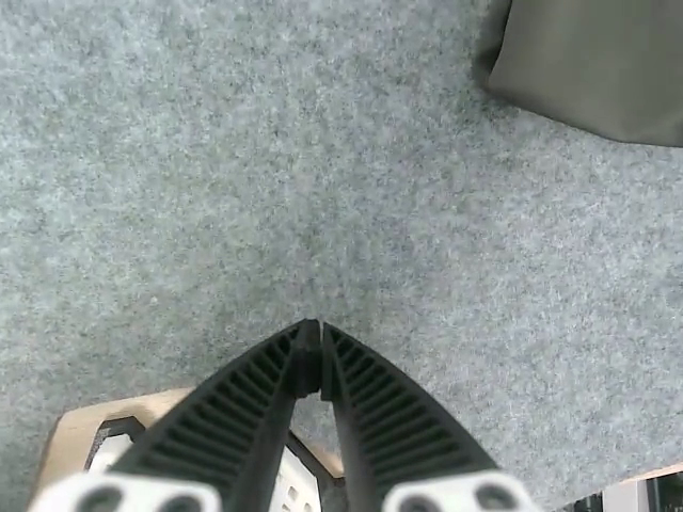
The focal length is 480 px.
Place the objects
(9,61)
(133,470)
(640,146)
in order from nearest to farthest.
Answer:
(133,470)
(9,61)
(640,146)

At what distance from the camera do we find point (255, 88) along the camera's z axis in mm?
195

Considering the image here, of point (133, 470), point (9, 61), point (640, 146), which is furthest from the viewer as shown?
point (640, 146)

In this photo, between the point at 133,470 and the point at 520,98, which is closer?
the point at 133,470

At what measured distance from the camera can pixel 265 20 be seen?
0.192 meters

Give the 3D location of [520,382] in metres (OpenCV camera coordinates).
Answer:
(0.080, 0.060, 0.228)

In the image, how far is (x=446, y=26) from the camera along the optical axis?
0.654 feet

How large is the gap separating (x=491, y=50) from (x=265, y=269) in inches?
5.23

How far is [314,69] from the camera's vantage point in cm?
19.6

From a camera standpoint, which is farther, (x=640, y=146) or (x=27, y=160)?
(x=640, y=146)

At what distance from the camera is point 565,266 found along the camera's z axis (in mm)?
222

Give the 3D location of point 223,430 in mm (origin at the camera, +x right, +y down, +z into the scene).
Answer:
(-24, 33, 91)

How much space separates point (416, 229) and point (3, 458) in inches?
8.08

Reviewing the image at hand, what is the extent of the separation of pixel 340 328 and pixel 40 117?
0.148 meters

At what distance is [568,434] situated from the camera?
23.6 cm

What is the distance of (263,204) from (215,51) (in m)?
0.063

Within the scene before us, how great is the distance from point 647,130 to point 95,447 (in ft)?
0.887

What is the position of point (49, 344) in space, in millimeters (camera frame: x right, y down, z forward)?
(-126, 37, 202)

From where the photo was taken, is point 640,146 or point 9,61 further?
point 640,146

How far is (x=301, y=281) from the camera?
209 millimetres

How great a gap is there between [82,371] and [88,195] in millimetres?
75

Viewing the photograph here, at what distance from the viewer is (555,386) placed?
0.231 meters

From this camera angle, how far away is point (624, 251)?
0.224 m
